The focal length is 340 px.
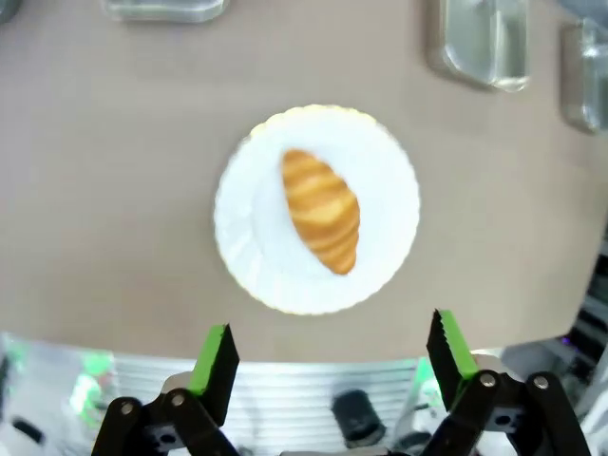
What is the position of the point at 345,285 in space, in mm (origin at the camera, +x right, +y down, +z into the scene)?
(47, 59, 387)

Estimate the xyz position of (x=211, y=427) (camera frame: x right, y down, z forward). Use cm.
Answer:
(-2.4, 5.1, 7.8)

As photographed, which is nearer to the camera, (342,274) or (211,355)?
(211,355)

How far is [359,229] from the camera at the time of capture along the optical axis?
0.375 meters

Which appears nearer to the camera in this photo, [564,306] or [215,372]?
[215,372]

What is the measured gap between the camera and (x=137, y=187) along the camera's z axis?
0.322 metres

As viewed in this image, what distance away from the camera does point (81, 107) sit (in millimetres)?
287

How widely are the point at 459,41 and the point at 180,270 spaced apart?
42.8 cm

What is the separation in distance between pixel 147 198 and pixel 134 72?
0.429 ft

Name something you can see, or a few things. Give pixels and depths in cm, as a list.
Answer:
- bread [321,209]: 31.9 cm

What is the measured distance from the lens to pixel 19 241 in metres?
0.301

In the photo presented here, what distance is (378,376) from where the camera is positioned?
0.640 meters

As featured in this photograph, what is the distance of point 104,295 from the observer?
34.2 cm

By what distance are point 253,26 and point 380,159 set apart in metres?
0.195

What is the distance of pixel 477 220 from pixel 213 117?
0.350 meters

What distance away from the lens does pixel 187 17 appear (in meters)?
0.274

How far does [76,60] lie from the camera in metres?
0.271

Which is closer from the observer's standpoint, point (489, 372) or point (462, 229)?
point (489, 372)
